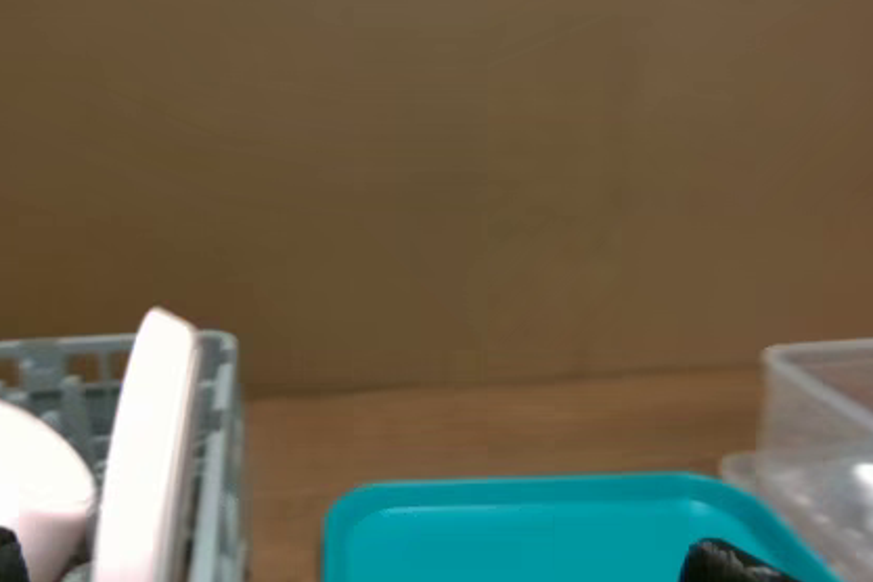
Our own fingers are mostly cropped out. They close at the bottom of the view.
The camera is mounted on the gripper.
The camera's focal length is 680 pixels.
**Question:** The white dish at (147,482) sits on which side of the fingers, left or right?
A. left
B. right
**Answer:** A. left

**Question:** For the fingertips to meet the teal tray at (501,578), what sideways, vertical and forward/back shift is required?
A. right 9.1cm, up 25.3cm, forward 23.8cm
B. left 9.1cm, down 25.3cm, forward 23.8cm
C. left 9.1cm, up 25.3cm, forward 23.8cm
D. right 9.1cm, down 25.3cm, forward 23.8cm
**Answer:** D. right 9.1cm, down 25.3cm, forward 23.8cm

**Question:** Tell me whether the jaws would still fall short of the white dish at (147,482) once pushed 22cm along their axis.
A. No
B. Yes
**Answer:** A. No

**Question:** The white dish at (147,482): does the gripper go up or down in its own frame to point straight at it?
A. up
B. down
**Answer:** B. down

